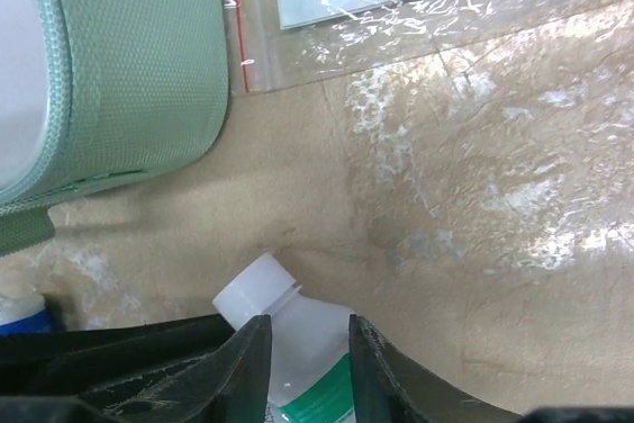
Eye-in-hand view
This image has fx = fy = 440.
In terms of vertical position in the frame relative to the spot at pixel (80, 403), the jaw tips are further up.
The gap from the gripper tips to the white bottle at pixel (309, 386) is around 2.2 cm.
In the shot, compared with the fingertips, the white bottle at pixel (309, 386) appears lower.
